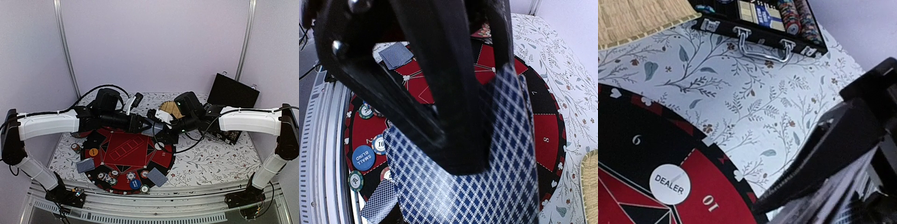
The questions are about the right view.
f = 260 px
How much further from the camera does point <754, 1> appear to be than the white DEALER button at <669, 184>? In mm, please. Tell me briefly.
About 216 mm further away.

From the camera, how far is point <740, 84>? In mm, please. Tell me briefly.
The camera is 403 mm from point <740, 84>.

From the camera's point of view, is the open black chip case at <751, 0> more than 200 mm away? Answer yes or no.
yes

